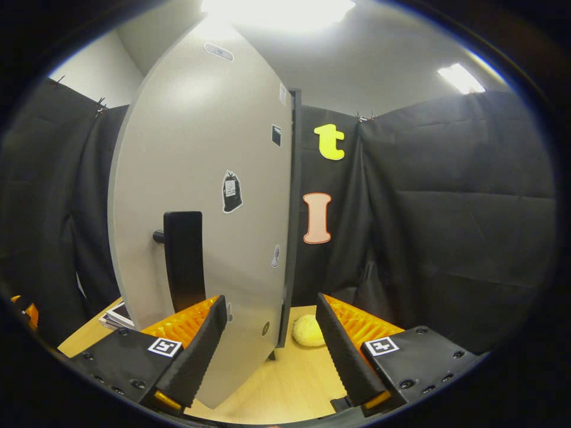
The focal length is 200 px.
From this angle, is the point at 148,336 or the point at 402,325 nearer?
the point at 148,336

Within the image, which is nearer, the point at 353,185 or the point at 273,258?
the point at 273,258

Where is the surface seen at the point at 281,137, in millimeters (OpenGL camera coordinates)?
(-7, 172, -352)

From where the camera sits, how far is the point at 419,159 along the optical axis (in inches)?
28.59

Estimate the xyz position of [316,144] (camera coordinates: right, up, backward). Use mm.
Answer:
(190, 468, -1056)

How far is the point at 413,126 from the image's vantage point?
29.17 inches

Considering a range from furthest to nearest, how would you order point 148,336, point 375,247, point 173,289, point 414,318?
point 375,247, point 414,318, point 173,289, point 148,336

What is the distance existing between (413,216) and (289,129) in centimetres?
72.7

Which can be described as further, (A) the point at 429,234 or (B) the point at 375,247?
(B) the point at 375,247

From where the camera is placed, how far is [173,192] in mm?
137

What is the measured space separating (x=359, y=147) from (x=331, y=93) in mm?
529

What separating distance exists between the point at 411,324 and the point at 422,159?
0.89m

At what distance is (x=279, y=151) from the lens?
346 millimetres

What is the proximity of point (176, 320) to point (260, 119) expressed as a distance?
0.31m

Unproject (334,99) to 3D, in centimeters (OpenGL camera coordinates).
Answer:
(37.3, 94.0, -112.6)

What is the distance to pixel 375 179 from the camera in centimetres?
101.9

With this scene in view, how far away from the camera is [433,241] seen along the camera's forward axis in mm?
635

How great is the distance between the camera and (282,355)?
47.6 centimetres

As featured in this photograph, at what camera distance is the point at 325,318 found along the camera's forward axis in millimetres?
119

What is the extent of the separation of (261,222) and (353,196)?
3.019ft

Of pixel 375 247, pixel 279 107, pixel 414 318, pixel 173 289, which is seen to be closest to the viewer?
pixel 173 289

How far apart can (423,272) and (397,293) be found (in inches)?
8.07

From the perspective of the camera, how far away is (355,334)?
0.08 metres
